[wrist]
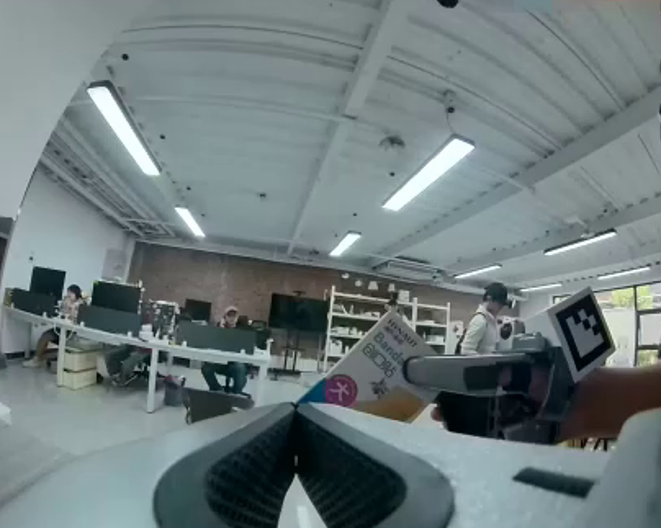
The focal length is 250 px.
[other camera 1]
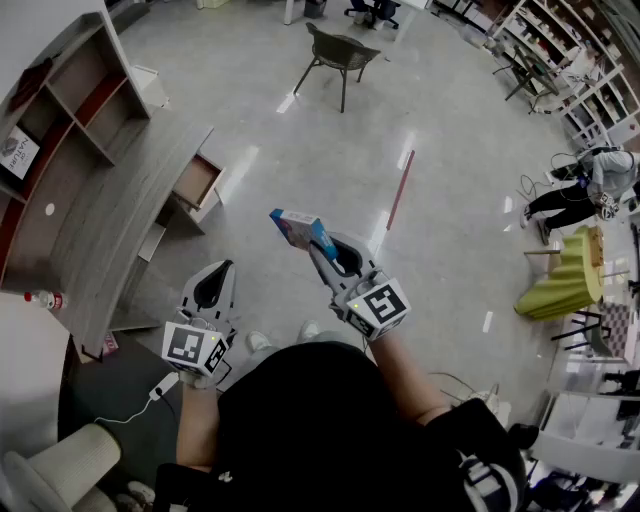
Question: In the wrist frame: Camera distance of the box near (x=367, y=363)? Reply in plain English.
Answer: Estimated at 0.7 feet.

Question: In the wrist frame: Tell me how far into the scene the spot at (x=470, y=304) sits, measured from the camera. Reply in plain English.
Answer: I'd say 18.3 feet.

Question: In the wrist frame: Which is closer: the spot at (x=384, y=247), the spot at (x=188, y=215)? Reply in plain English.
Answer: The nearer one is the spot at (x=188, y=215).

